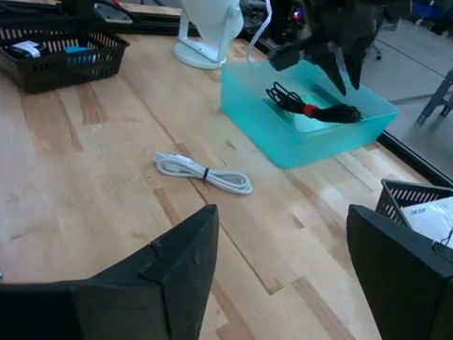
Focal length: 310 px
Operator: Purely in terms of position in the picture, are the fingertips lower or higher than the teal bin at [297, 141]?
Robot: lower
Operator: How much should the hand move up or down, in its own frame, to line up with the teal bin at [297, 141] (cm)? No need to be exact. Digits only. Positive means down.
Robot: 5
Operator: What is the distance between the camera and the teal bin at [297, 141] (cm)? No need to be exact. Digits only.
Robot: 38
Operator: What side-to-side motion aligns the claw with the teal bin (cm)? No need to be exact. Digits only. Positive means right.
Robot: 4
